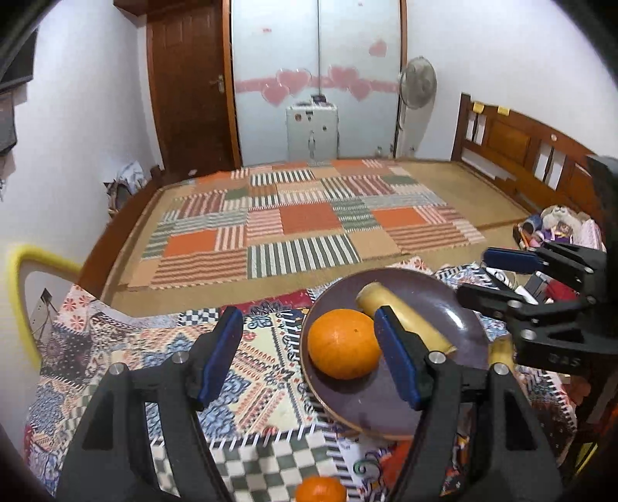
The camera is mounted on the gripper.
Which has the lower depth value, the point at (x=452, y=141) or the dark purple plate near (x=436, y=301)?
The dark purple plate near (x=436, y=301).
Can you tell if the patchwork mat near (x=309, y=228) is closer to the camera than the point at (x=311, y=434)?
No.
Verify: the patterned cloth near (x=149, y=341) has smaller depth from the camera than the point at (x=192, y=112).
Yes.
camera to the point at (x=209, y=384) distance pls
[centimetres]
It's about 6.7 cm away.
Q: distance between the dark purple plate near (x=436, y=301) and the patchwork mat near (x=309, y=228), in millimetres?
521 mm or so.
